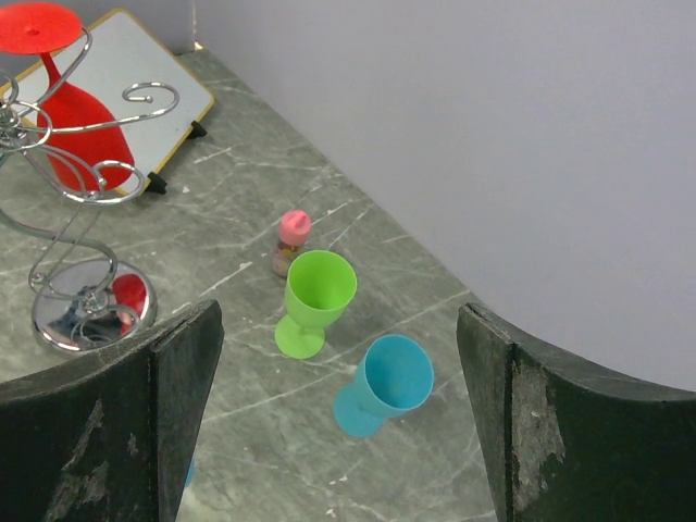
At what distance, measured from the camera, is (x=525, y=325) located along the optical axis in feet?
2.381

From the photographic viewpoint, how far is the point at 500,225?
2.162ft

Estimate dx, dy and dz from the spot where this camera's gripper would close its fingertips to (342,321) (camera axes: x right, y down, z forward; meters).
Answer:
(-0.019, 0.082, 0.520)

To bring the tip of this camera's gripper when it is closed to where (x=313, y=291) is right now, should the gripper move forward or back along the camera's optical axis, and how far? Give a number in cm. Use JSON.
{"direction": "forward", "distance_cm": 42.0}

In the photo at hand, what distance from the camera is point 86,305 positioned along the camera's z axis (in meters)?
0.547

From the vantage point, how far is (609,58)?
45.4 centimetres

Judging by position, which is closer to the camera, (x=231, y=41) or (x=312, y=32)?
(x=312, y=32)

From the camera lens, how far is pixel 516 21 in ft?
1.640

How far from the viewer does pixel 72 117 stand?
416mm

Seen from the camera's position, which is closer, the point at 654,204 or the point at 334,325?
the point at 654,204

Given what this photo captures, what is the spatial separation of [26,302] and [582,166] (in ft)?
2.425

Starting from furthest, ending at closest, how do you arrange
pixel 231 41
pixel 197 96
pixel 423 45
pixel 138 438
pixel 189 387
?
pixel 231 41, pixel 197 96, pixel 423 45, pixel 189 387, pixel 138 438

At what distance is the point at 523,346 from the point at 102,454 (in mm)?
89

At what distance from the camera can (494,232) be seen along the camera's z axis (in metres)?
0.675

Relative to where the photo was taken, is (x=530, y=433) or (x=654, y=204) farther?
(x=654, y=204)

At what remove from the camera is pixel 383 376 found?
21.34 inches

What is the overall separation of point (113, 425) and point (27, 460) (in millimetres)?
21

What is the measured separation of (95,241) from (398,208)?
1.635 ft

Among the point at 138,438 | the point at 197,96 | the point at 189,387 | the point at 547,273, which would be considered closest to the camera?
the point at 138,438

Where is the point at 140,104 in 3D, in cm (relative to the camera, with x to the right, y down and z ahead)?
(-35.9, -25.5, 70.7)

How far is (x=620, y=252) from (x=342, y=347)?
0.402 meters

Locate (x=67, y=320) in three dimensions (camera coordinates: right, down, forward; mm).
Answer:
(-366, 79, 538)

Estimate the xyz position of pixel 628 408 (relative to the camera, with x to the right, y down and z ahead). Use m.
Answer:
(0.039, 0.022, 0.061)

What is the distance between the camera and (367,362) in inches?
19.85

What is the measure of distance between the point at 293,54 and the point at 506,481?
0.813 m

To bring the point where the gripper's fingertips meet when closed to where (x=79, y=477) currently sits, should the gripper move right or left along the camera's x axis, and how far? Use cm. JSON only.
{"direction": "left", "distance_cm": 4.3}

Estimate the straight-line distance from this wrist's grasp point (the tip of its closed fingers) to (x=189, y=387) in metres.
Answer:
0.057
